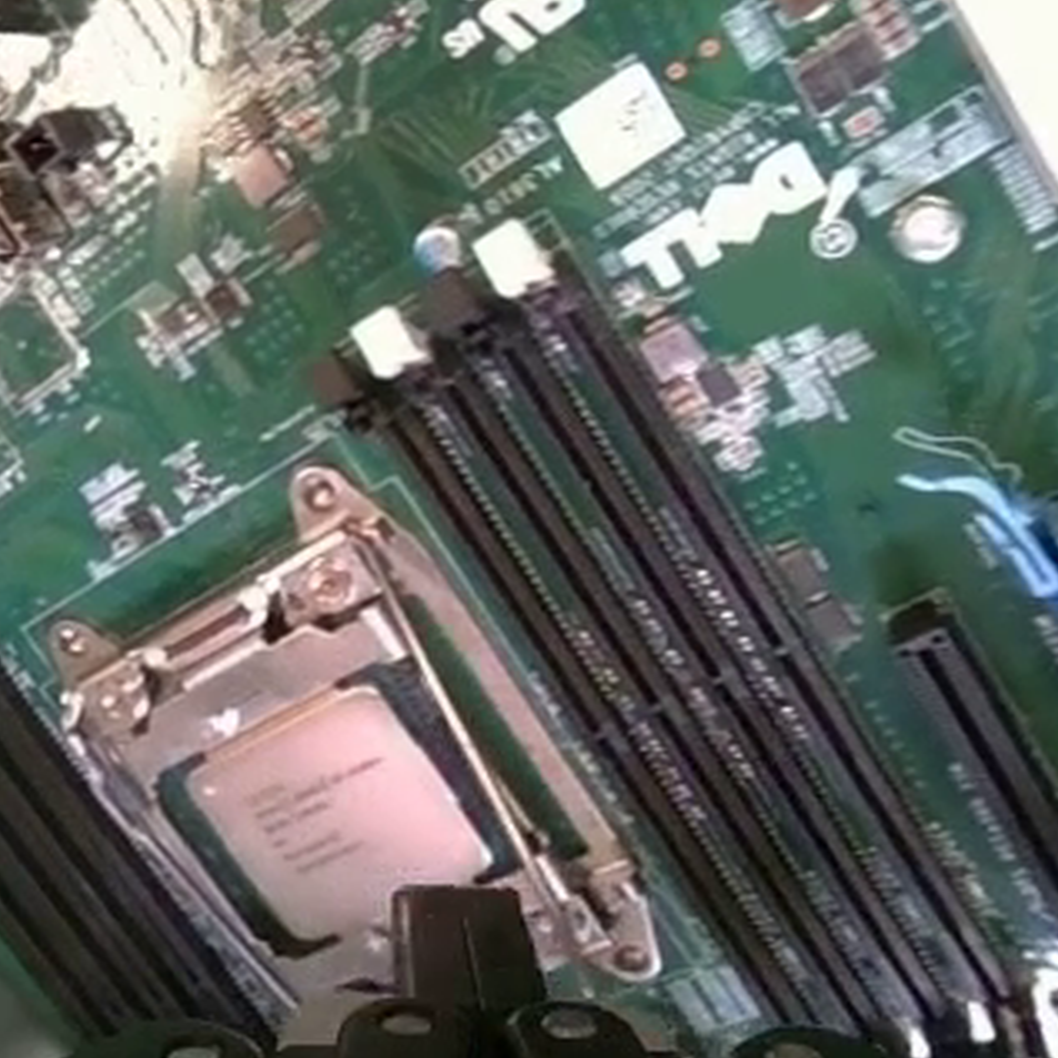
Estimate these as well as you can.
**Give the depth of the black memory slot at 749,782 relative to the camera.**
20.0 cm

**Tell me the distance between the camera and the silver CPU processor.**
21.2 cm

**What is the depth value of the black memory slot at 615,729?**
20.0 cm

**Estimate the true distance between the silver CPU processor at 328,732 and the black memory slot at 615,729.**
4.5 cm

